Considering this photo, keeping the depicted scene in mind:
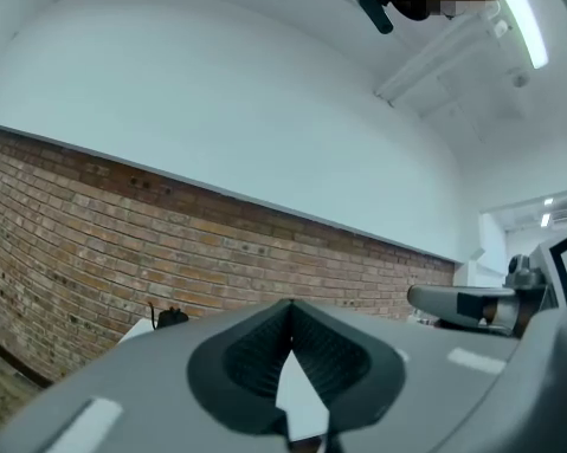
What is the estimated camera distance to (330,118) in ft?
3.39

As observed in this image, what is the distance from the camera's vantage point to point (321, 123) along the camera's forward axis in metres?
1.00

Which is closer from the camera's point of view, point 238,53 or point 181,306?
point 181,306

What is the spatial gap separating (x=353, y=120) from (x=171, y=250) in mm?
1403

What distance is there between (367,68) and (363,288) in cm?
207.1

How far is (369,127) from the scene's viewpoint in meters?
1.18

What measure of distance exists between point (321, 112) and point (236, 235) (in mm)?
924

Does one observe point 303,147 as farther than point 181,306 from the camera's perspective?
Yes

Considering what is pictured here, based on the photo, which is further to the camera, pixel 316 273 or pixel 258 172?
pixel 316 273

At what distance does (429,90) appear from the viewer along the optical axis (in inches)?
51.10

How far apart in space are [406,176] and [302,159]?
1.00 metres

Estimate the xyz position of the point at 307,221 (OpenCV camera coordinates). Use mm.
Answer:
(138, -27, 1036)

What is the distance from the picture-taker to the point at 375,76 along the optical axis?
4.533 feet

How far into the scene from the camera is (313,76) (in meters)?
1.03

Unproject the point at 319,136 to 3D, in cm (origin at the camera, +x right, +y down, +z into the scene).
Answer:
(20.9, -53.5, 97.5)

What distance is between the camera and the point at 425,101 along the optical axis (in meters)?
1.44

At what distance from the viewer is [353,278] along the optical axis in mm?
1113

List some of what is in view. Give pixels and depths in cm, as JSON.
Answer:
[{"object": "teapot", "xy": [167, 317], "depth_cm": 51.7}]
